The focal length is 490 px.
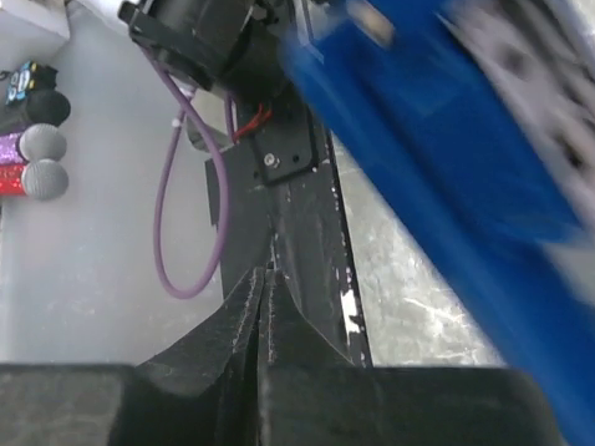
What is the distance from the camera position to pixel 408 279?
1.099ft

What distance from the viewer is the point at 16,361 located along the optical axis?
56.9 centimetres

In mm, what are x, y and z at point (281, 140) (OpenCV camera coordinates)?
(-13, -69, 410)

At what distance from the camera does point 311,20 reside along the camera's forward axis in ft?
1.399

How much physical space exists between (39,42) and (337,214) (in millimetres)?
509

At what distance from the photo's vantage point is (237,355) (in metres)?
0.083

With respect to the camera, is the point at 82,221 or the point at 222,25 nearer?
the point at 222,25

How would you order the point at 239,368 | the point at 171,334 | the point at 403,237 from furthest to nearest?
1. the point at 171,334
2. the point at 403,237
3. the point at 239,368

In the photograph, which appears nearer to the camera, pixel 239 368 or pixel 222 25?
pixel 239 368

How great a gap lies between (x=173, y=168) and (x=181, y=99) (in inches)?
2.76

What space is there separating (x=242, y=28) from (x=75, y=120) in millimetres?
356

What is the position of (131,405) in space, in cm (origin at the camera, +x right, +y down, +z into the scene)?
(-1.2, 1.3, 3.4)

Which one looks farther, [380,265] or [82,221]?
[82,221]

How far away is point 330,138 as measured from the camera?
39.6 centimetres

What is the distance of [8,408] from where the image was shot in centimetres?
3.2

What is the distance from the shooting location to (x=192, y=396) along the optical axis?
0.041 m

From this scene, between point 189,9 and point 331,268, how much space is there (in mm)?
203

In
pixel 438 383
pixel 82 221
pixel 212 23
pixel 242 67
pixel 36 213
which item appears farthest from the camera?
pixel 36 213

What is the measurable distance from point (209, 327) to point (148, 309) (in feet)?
1.277

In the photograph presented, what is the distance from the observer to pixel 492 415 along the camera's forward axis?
32 mm

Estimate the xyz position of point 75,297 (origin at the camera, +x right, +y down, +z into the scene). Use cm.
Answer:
(-24.4, 8.1, 52.9)

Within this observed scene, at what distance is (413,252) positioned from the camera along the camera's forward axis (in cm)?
33.8

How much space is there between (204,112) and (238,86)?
97 millimetres
